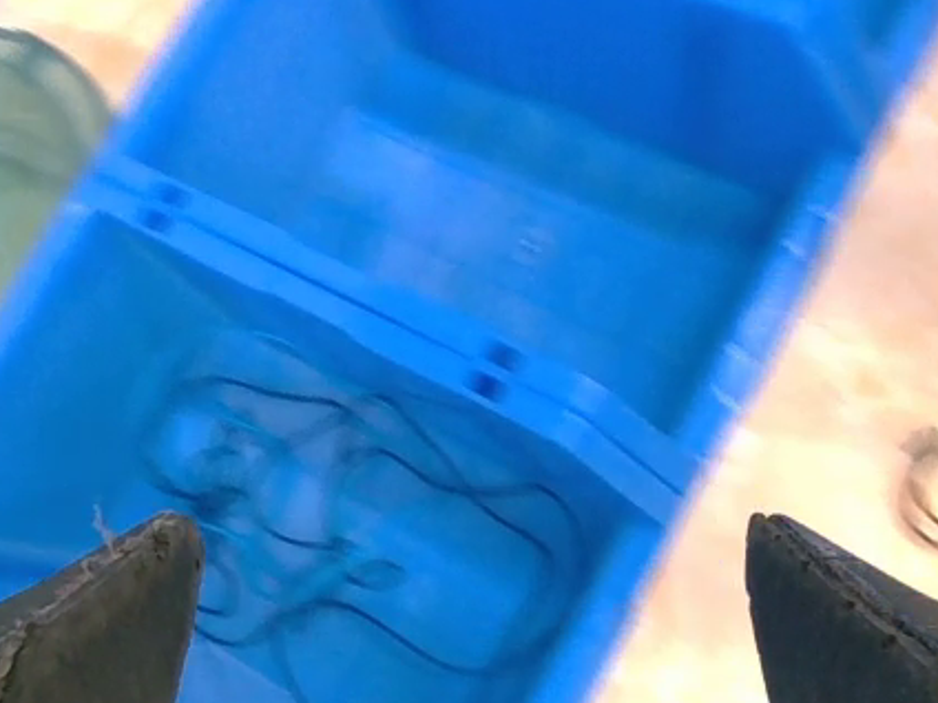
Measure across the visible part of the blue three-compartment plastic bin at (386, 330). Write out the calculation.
True span ≈ 24.2 cm
Edge pixels: (146, 84), (730, 422)
Apparent span = √((730 - 146)² + (422 - 84)²) = 675 px
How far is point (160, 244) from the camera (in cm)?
33.5
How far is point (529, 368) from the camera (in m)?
0.290
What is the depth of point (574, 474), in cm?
31.9
